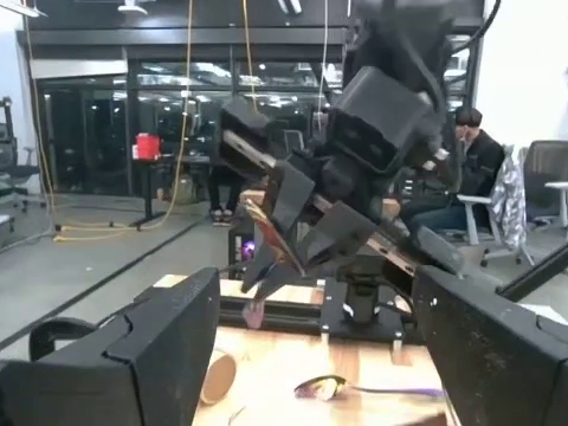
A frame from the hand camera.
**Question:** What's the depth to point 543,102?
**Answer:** about 3.747 m

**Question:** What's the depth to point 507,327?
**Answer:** about 0.069 m

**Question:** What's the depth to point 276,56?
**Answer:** about 4.366 m

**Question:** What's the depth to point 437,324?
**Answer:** about 0.092 m

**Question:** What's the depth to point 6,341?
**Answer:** about 2.137 m

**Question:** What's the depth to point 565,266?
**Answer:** about 0.521 m

